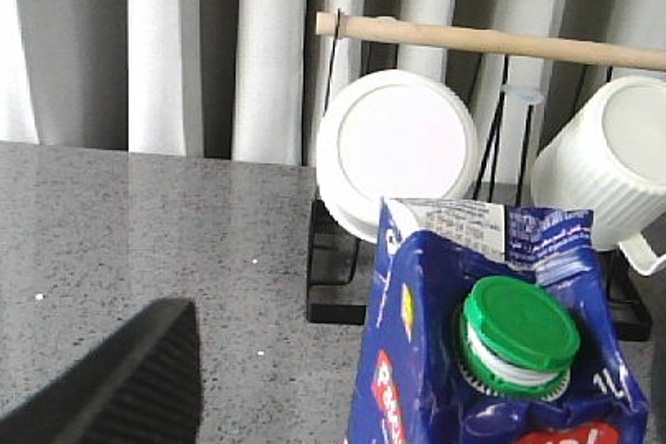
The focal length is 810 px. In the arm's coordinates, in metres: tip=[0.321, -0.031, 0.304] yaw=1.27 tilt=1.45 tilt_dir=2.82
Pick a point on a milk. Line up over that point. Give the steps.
Milk: pixel (500, 441)
Spot straight below the gripper: below the image
Offset right in the image ≈ 0.025 m
Offset up in the image ≈ 0.050 m
Image right, in the arm's axes = (cos(yaw), sin(yaw)) = (cos(1.27), sin(1.27)) = (0.296, 0.955)
Image up, in the arm's axes = (-sin(yaw), cos(yaw)) = (-0.955, 0.296)
Move = offset right × image right + offset up × image up = 0.025 × (0.296, 0.955) + 0.050 × (-0.955, 0.296) = (-0.040, 0.039) m
New position = tip + move = (0.321, -0.031) + (-0.040, 0.039) = (0.281, 0.008) m
Length of the move = √((-0.040)² + 0.039²) = 0.056 m
Lined up to begin with (within 0.02 m)? 0.056 ≥ 0.02, so no
